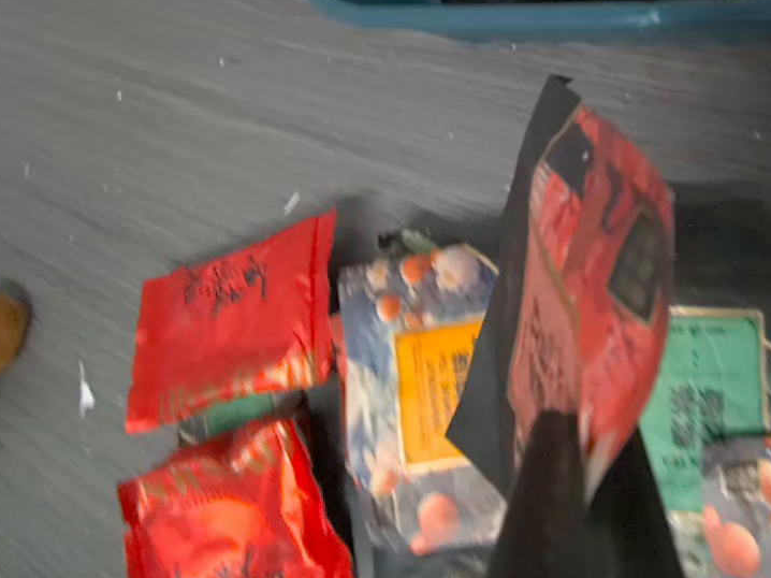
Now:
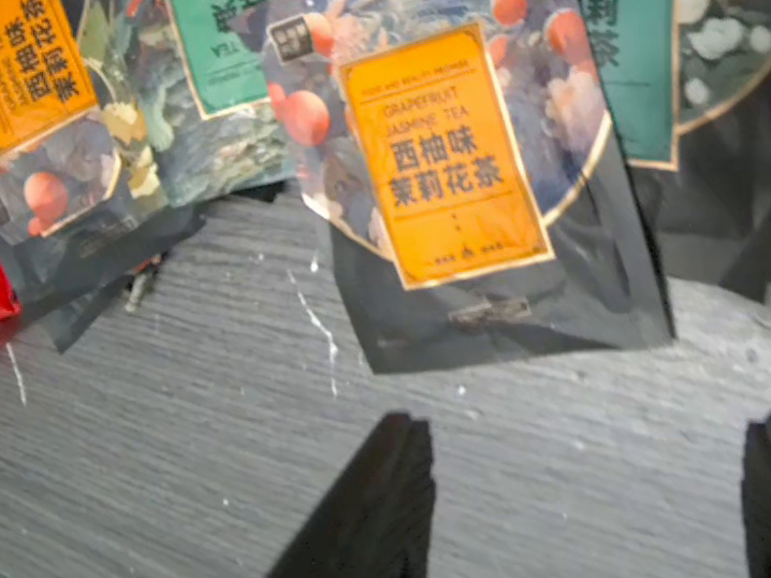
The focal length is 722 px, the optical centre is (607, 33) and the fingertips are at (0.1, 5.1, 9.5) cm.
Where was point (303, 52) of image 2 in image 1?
[748, 490]
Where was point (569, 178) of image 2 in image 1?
out of view
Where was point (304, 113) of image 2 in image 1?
[733, 545]
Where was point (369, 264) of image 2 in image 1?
out of view
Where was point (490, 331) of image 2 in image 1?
out of view
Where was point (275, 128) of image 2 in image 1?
[696, 545]
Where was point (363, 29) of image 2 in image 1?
out of view
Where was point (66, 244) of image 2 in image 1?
[434, 567]
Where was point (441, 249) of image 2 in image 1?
out of view
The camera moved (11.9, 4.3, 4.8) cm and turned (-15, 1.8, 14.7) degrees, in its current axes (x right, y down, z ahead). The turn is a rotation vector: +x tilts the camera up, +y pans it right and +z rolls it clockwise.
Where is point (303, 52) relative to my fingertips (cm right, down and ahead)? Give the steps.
Match in image 1: (748, 490)
Lens distortion: small
With the camera's turn undone = (748, 490) rotated by (15, -1.8, -14.7) degrees = (787, 218)
Parallax in x = 787 - 303 = 484 px
Pixels from centre = 787 - 607 = 180 px
Depth = (focal length × move right - pixels from centre × move ahead) / parallax = (722 × 11.9 - 180 × 4.8) / 484 = (8591.8 - 864) / 484 = 7727.8 / 484 = 16.0 cm
Right of the camera = (x - centre x) × depth / focal length = (303 - 607) × 16.0 / 722 = -6.7 cm
Down from the camera = (y - centre y) × depth / focal length = (52 - 33) × 16.0 / 722 = 0.4 cm
Offset = (right, down, depth) - fingertips = (-6.7, 0.4, 16.0) - (0.1, 5.1, 9.5) = (-6.8, -4.7, 6.5) cm
If I closed now, would that point be between the fingertips? no
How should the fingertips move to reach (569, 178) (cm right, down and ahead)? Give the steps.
Match in image 1: out of view, so can't triangulate
Depth ≈ 14.1 cm
Right of the camera ≈ -0.8 cm
Down from the camera ≈ 2.6 cm
Offset = (right, down, depth) - fingertips = (-0.8, 2.6, 14.1) - (0.1, 5.1, 9.5) = (-0.9, -2.5, 4.6) cm
If I closed now, would that point be between the fingertips? no
